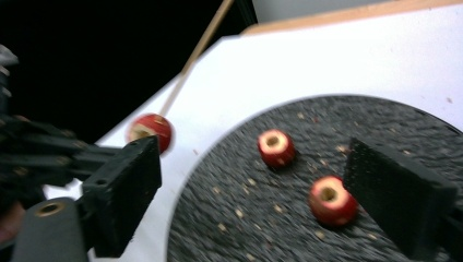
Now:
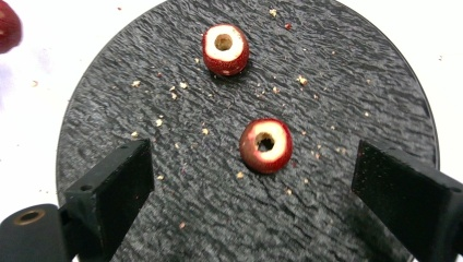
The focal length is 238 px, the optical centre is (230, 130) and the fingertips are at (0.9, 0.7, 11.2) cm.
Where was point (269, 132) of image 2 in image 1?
[329, 186]
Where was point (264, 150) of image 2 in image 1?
[330, 200]
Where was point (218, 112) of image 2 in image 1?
[285, 192]
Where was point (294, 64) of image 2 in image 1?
[330, 141]
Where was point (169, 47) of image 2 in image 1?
[236, 162]
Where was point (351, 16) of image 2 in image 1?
[356, 98]
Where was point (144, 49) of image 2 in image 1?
[217, 171]
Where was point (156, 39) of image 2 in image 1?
[225, 160]
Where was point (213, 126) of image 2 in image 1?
[283, 203]
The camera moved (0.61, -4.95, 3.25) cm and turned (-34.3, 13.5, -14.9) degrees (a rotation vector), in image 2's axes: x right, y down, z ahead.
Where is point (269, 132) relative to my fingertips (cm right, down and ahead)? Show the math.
Match in image 1: (329, 186)
Lens distortion: small
Corrected for the turn = (329, 186) rotated by (34.3, -13.5, 14.9) degrees = (270, 57)
Shift in y = 57 − 132 = -75 px
Pixels from centre = 57 − 130 = -73 px
Depth = (focal length × move down − pixels from centre × move ahead) / shift = (238 × (-4.95) − (-73) × 3.25) / (-75) = (-1178.1 − (-237.25)) / (-75) = -940.85 / (-75) = 12.5 cm
Right of the camera = (x − centre x) × depth / focal length = (269 − 230) × 12.5 / 238 = 2.0 cm
Down from the camera = (y − centre y) × depth / focal length = (132 − 130) × 12.5 / 238 = 0.1 cm
Offset = (right, down, depth) − fingertips = (2.0, 0.1, 12.5) − (0.9, 0.7, 11.2) = (1.1, -0.6, 1.3) cm
Between the fingers? maybe
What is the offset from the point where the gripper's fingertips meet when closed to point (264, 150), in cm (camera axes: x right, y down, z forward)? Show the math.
Match in image 1: (330, 200)
Lens distortion: small
Corrected for the turn = (330, 200) rotated by (34.3, -13.5, 14.9) degrees = (266, 69)
Shift in y = 69 − 150 = -81 px
Pixels from centre = 69 − 130 = -61 px
Depth = (focal length × move down − pixels from centre × move ahead) / shift = (238 × (-4.95) − (-61) × 3.25) / (-81) = (-1178.1 − (-198.25)) / (-81) = -979.85 / (-81) = 12.1 cm
Right of the camera = (x − centre x) × depth / focal length = (264 − 230) × 12.1 / 238 = 1.7 cm
Down from the camera = (y − centre y) × depth / focal length = (150 − 130) × 12.1 / 238 = 1.0 cm
Offset = (right, down, depth) − fingertips = (1.7, 1.0, 12.1) − (0.9, 0.7, 11.2) = (0.8, 0.3, 0.9) cm
Between the fingers? maybe
